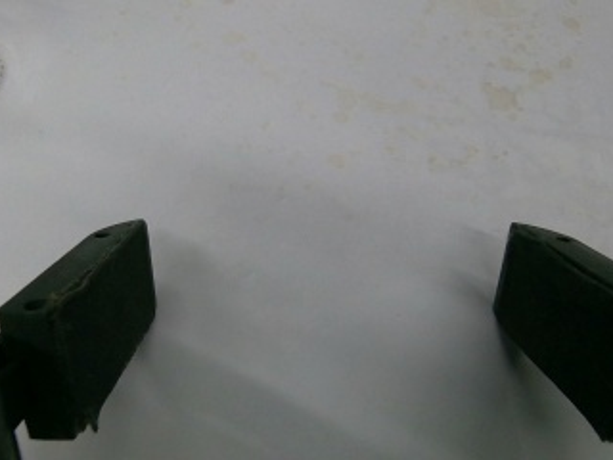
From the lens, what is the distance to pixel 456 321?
10.2 cm

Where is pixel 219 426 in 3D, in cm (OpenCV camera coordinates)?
(-1.9, 4.2, 8.8)

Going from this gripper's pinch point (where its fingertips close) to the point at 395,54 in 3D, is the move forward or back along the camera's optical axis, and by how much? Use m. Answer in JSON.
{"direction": "forward", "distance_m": 0.029}

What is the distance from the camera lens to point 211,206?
0.368 feet

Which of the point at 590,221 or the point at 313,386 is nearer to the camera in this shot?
the point at 313,386

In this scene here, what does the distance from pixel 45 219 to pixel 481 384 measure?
0.117m

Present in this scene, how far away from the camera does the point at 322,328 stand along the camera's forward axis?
9.9 cm

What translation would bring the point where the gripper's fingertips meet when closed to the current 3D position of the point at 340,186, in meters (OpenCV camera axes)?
(0.005, -0.021, 0.004)

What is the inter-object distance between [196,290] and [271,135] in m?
0.051

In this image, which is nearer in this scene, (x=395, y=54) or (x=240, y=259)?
(x=240, y=259)

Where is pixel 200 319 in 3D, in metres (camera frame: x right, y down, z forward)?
(-0.026, 0.021, 0.098)

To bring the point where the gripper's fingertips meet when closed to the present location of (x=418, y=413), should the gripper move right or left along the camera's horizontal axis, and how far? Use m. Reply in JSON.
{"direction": "right", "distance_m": 0.020}

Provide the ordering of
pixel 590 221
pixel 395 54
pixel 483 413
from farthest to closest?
pixel 395 54
pixel 590 221
pixel 483 413

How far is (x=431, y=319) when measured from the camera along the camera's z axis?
102 mm

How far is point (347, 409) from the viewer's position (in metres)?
0.092

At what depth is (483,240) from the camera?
0.112 meters

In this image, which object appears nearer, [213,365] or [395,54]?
[213,365]

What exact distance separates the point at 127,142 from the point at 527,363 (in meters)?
0.120

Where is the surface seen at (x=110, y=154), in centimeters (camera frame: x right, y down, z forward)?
(-5.7, -2.2, 11.8)

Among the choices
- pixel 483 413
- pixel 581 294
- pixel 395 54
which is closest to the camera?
pixel 581 294

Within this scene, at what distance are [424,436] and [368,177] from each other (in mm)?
66

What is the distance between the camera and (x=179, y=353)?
0.311 ft

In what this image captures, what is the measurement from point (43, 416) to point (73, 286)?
0.065ft

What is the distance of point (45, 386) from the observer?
0.194 ft

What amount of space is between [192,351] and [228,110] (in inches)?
2.86

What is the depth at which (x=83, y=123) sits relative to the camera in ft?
0.401

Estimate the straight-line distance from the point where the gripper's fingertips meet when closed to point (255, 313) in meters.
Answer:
0.024
